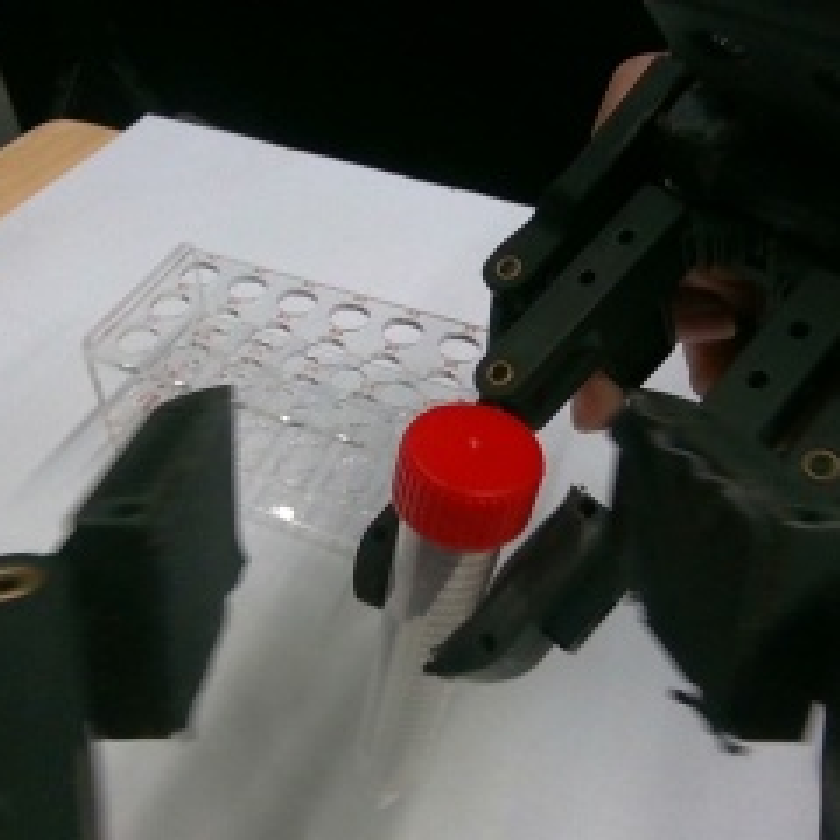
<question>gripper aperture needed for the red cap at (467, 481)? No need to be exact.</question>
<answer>19 millimetres</answer>
